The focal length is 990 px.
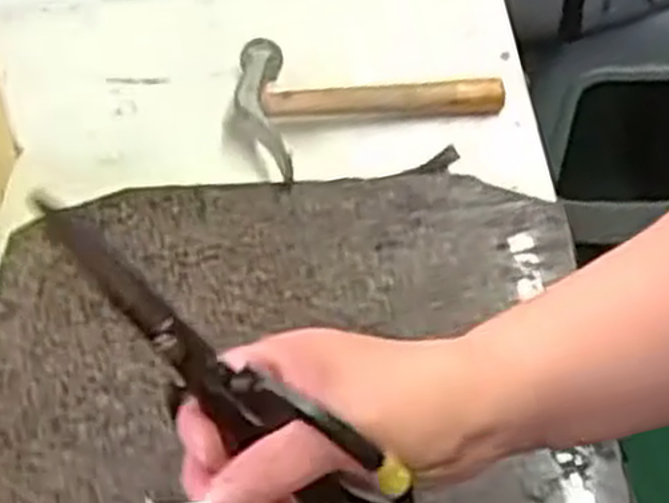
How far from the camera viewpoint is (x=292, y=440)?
14.48 inches

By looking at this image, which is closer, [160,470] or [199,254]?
[160,470]

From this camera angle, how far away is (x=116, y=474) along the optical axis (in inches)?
19.52

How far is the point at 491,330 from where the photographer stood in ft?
1.315

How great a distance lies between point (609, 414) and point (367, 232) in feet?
0.790

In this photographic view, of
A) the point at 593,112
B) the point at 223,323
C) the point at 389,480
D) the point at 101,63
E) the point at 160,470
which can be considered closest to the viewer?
the point at 389,480

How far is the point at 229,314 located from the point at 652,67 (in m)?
0.934

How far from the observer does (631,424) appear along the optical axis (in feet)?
1.299

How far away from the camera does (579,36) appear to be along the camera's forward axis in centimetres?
124.4

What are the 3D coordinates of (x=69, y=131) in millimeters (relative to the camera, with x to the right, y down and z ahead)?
(-262, -119, 956)

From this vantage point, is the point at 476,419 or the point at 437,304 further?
the point at 437,304

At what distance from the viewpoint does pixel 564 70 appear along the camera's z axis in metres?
1.272

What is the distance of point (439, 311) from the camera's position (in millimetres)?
563

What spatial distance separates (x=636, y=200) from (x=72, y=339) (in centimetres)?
108.8

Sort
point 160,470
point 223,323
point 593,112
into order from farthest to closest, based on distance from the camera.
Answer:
point 593,112 → point 223,323 → point 160,470

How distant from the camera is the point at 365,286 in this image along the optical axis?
0.574 m

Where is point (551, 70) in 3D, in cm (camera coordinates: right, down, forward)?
(27.4, -23.0, 126.8)

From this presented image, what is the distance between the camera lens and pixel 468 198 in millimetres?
620

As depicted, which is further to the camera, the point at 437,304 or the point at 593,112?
the point at 593,112

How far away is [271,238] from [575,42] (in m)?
0.772

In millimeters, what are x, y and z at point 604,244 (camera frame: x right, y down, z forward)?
(402, -11, 1517)

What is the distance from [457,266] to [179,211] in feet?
0.581

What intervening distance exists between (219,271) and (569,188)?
0.946 metres
